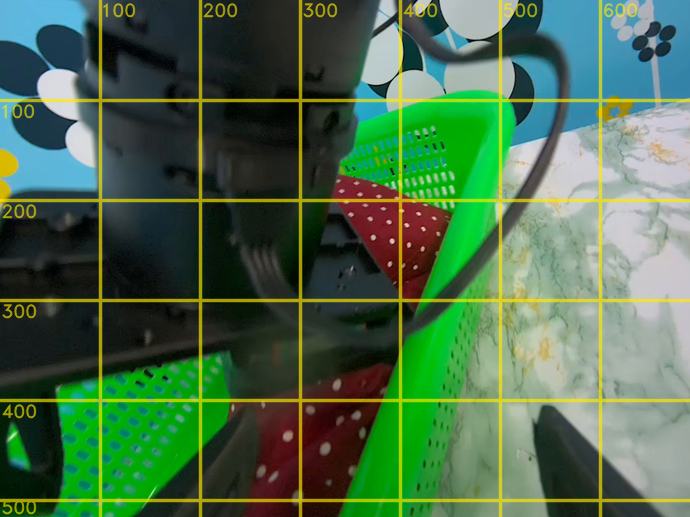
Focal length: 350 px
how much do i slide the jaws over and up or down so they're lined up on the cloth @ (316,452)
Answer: 28 millimetres to the left / 46 millimetres down
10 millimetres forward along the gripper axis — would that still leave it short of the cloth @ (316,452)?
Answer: yes
